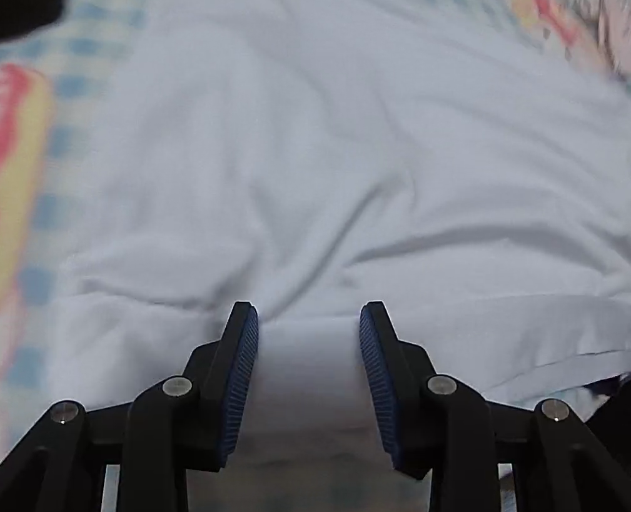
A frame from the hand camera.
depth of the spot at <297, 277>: 138 millimetres
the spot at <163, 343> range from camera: 121 millimetres
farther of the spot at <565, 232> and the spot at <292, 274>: the spot at <565, 232>
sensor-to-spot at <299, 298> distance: 139 millimetres
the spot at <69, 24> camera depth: 141 millimetres
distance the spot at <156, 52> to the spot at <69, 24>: 57 millimetres
